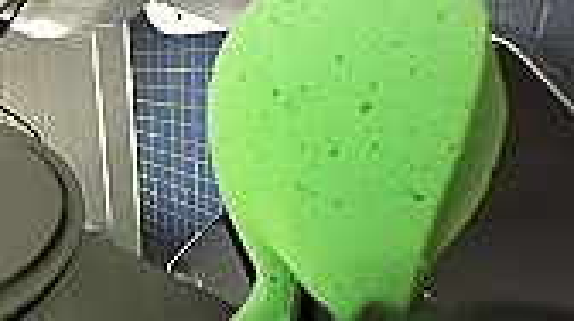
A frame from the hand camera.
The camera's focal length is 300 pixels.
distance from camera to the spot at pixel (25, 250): 173 millimeters
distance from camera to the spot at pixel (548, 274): 242 millimeters
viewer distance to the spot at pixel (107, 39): 990 millimeters
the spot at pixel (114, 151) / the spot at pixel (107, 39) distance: 382 millimeters
